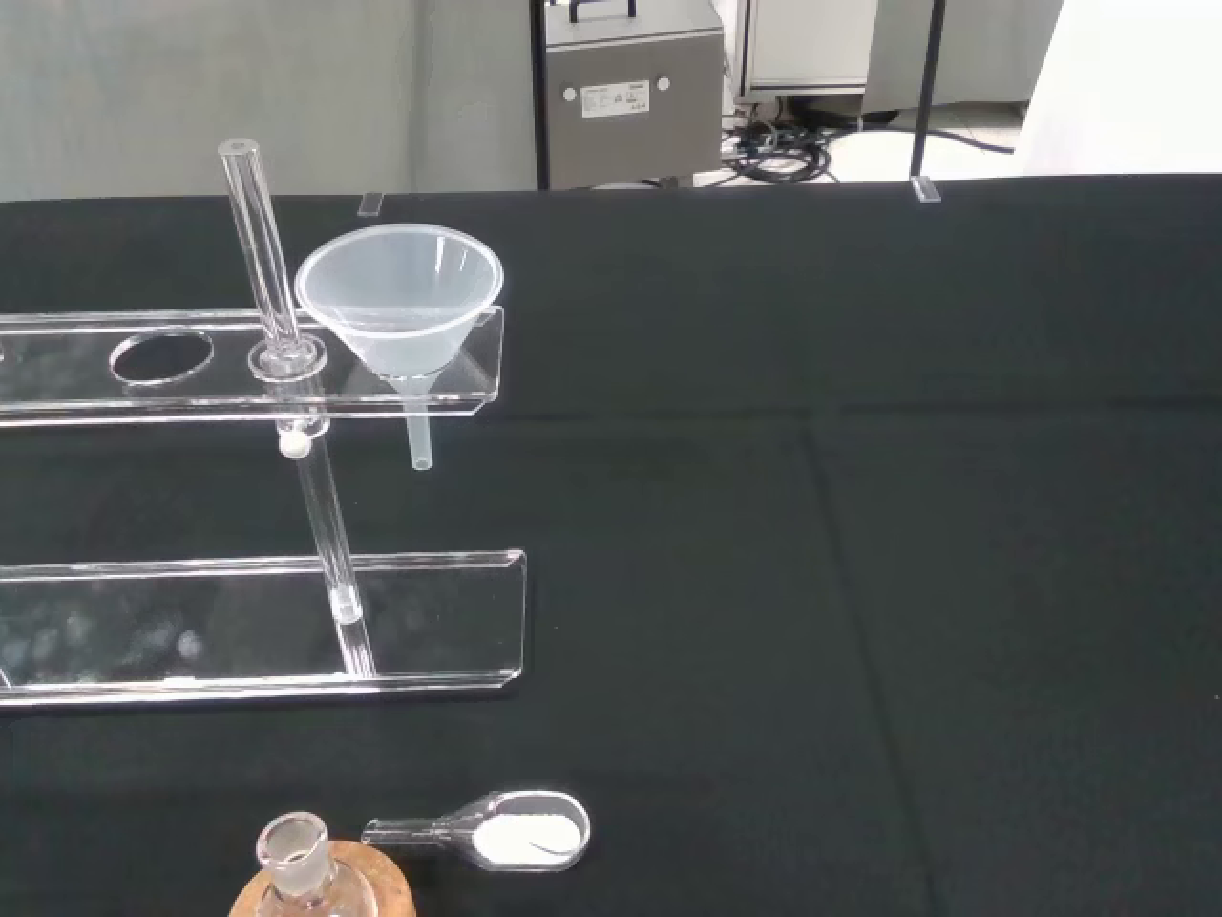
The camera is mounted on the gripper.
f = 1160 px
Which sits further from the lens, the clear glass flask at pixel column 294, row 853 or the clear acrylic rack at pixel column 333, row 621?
The clear acrylic rack is the more distant one.
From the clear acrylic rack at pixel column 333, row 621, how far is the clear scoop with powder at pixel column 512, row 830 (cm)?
About 17.4 centimetres apart.
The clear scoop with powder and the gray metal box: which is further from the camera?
The gray metal box is further away.
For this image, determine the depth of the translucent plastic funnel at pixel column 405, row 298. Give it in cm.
Estimated at 54.7 centimetres.
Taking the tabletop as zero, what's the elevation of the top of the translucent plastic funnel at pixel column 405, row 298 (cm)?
It reaches 22.8 centimetres.
